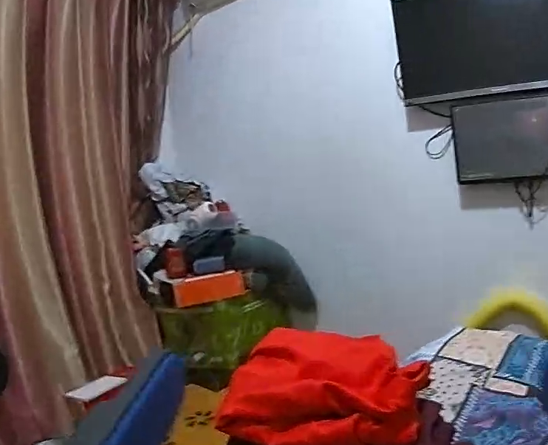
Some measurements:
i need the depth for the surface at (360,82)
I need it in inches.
about 66.1 in
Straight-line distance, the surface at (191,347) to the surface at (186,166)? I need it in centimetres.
about 92.9 cm
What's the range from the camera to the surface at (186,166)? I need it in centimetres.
about 226.3 cm
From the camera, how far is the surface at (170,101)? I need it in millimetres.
about 2289 mm
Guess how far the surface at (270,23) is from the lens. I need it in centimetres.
about 188.6 cm
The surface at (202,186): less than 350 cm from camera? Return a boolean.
true
